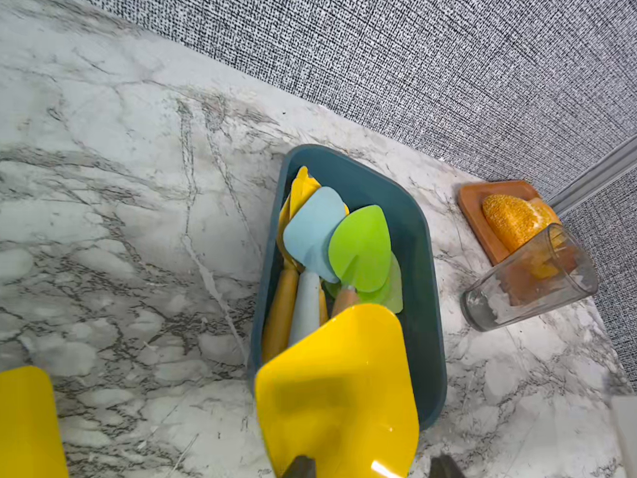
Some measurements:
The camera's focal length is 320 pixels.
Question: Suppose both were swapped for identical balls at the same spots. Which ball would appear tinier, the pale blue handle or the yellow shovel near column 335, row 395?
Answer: the pale blue handle

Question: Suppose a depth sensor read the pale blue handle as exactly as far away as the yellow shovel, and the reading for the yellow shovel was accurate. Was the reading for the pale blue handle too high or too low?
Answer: too low

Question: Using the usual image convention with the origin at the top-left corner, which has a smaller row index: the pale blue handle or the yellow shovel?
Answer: the pale blue handle

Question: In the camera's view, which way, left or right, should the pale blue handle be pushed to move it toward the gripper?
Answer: right

